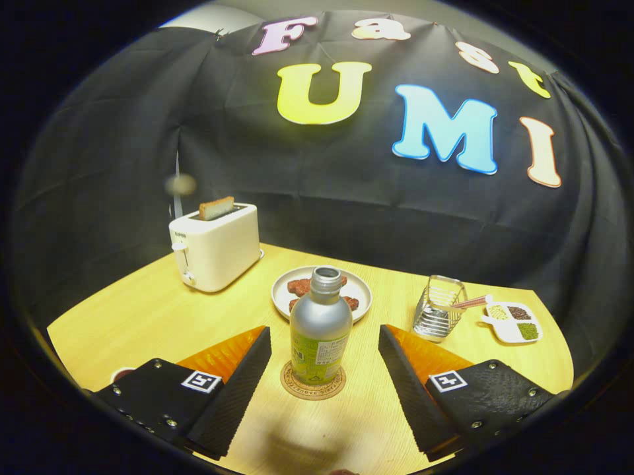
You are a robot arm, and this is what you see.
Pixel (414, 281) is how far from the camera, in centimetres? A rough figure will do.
47 centimetres or so.
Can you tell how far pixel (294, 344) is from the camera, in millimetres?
I'd say 189 millimetres.
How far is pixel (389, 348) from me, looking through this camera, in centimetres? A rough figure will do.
That's 11 centimetres.
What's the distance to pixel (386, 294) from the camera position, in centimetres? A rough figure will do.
42 centimetres or so.
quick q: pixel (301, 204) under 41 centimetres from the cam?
No.
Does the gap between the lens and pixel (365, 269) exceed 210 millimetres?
Yes.
